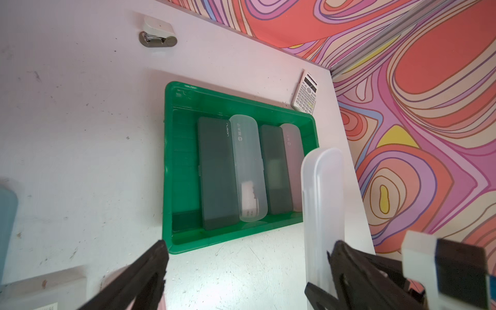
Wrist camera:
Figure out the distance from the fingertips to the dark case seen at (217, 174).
Roughly 239 mm
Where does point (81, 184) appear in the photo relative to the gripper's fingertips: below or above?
Above
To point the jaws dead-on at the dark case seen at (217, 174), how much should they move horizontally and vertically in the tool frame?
Left by 59 mm, down by 94 mm
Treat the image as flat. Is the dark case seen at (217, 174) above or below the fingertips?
Above
